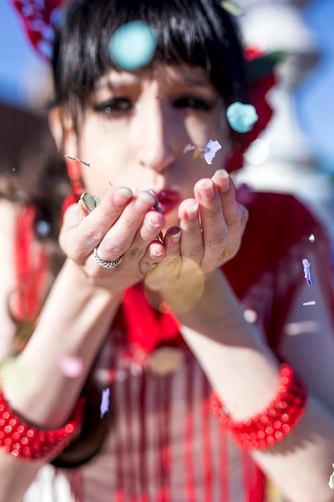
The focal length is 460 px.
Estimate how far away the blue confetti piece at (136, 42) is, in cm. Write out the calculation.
Edge pixels: (133, 21), (133, 70)
Real span ≈ 5.3 cm
Span in pixels = 70 − 21 = 49 px
Depth = focal length × real span ÷ span in pixels = 460 × 5.3 ÷ 49 = 49.8 cm
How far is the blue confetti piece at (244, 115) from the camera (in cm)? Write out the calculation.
Edge pixels: (226, 116), (258, 116)
Real span ≈ 3.3 cm
Span in pixels = 258 − 226 = 32 px
Depth = focal length × real span ÷ span in pixels = 460 × 3.3 ÷ 32 = 47.4 cm
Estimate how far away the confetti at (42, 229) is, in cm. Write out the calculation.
Edge pixels: (42, 220), (42, 237)
Real span ≈ 2.6 cm
Span in pixels = 237 − 220 = 17 px
Depth = focal length × real span ÷ span in pixels = 460 × 2.6 ÷ 17 = 70.4 cm
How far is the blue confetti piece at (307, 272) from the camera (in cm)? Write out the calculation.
Edge pixels: (305, 258), (310, 285)
Real span ≈ 3.4 cm
Span in pixels = √((310 − 305)² + (285 − 258)²) = 27 px
Depth = focal length × real span ÷ span in pixels = 460 × 3.4 ÷ 27 = 57.9 cm
